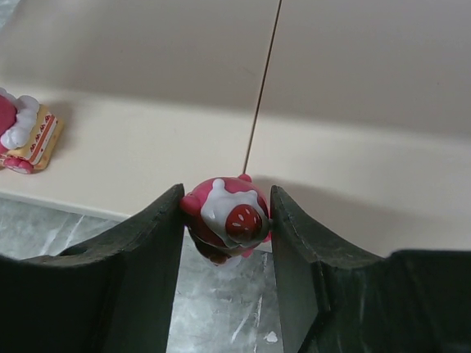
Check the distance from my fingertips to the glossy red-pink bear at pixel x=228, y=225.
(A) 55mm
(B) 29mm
(B) 29mm
